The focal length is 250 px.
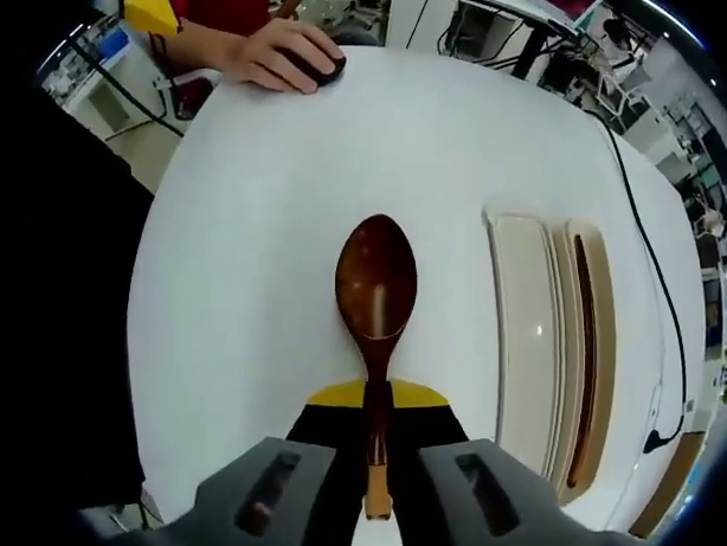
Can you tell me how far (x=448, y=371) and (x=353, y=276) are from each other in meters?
0.079

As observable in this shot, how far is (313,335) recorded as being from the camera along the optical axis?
0.137 metres

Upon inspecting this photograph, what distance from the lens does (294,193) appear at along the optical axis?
161 millimetres

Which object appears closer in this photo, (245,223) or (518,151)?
(245,223)

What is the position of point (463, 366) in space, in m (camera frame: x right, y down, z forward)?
(0.059, 0.056, 0.134)

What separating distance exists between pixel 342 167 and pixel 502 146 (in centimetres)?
14.7

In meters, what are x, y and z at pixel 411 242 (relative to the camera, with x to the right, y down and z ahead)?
(0.030, -0.019, 0.154)

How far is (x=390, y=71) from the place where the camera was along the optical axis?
0.206 meters

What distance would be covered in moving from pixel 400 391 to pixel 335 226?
10.4 cm

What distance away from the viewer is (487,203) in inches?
6.44

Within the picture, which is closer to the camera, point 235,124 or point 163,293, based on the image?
point 163,293

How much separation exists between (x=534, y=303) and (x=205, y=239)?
23.4 cm

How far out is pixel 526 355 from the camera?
0.134 m

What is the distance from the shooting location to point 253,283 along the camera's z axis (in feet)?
0.472

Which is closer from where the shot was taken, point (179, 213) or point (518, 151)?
point (179, 213)

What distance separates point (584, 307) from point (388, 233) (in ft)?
0.538

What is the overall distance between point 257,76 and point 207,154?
0.306ft

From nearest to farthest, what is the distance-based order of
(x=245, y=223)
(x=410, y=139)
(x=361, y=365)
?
(x=361, y=365) → (x=245, y=223) → (x=410, y=139)

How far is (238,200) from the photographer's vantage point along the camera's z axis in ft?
0.521

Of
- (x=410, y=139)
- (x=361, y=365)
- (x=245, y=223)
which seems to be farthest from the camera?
(x=410, y=139)

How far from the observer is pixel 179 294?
14.0 cm

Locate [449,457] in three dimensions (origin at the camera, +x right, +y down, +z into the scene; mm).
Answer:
(22, 50, 51)

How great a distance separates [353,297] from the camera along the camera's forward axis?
123 mm
